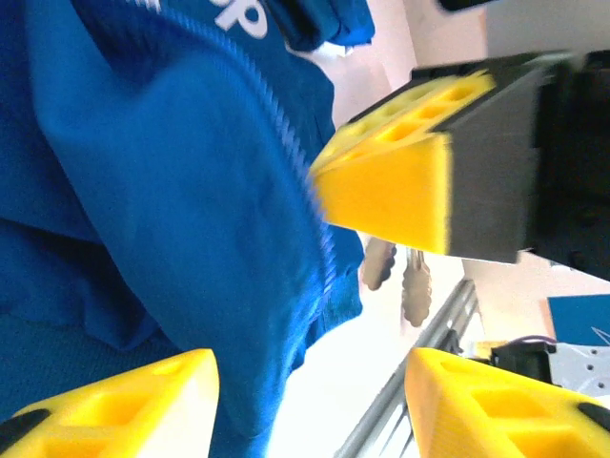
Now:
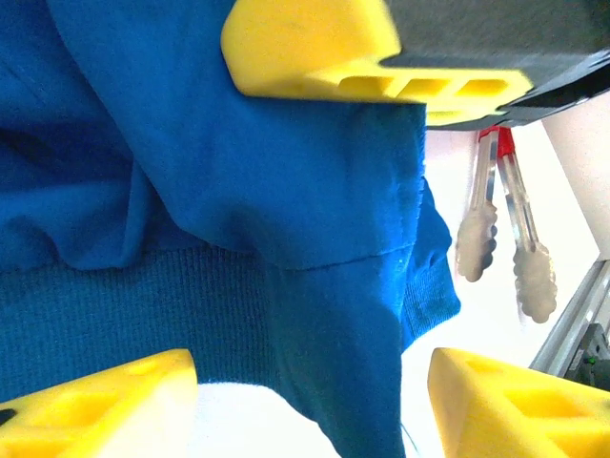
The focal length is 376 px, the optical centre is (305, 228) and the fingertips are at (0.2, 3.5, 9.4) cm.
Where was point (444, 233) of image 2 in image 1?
[359, 250]
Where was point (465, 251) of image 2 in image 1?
[370, 264]
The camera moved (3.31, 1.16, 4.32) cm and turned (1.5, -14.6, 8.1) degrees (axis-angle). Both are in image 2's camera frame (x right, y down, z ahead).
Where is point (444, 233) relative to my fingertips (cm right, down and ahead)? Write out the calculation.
Match in image 1: (359, 250)
Lens distortion: small
Without the rotation = (359, 250) rotated by (-1.5, 14.6, -8.1) degrees = (466, 246)
Disparity in x = 466 − 444 = 22 px
Pixels from centre = 466 − 305 = 161 px
Depth = (focal length × move right − pixels from centre × move ahead) / disparity = (376 × 3.31 − 161 × 4.32) / 22 = (1244.56 − 695.52) / 22 = 549.04 / 22 = 25.0 cm
Right of the camera = (x − centre x) × depth / focal length = (444 − 305) × 25.0 / 376 = 9.2 cm
Down from the camera = (y − centre y) × depth / focal length = (233 − 228) × 25.0 / 376 = 0.3 cm
From the fingertips = (right, down, depth) − fingertips = (9.2, 0.3, 25.0) − (0.2, 3.5, 9.4) = (9.0, -3.2, 15.6) cm
Between the fingers? no
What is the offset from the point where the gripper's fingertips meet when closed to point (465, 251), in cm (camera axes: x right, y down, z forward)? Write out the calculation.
Match in image 1: (370, 264)
Lens distortion: small, but the parallax is too slight for a reliable depth
Depth ≈ 31.2 cm
Right of the camera = (x − centre x) × depth / focal length = (465 − 305) × 31.2 / 376 = 13.3 cm
Down from the camera = (y − centre y) × depth / focal length = (251 − 228) × 31.2 / 376 = 1.9 cm
From the fingertips = (right, down, depth) − fingertips = (13.3, 1.9, 31.2) − (0.2, 3.5, 9.4) = (13.1, -1.6, 21.8) cm
Between the fingers? no
